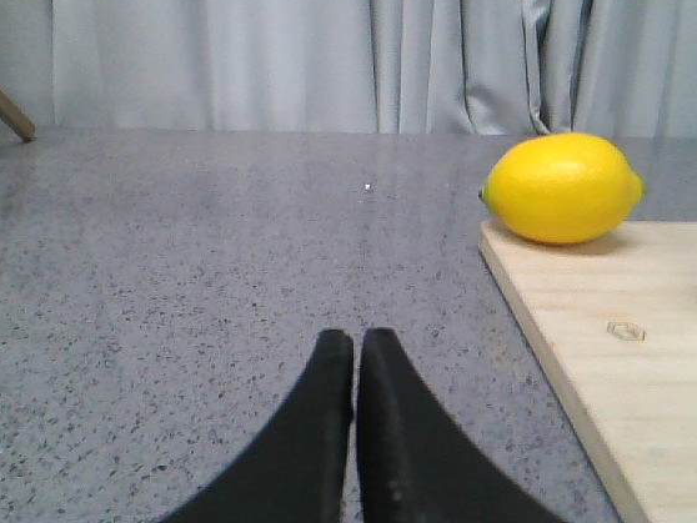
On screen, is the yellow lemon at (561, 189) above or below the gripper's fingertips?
In the 2D image, the yellow lemon at (561, 189) is above the gripper's fingertips.
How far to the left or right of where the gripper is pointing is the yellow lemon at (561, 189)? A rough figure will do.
The lateral move that lines the hand up with the yellow lemon at (561, 189) is 5 in right.
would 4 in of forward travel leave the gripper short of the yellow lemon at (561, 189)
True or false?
true
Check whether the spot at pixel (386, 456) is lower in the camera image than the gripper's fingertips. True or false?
True.
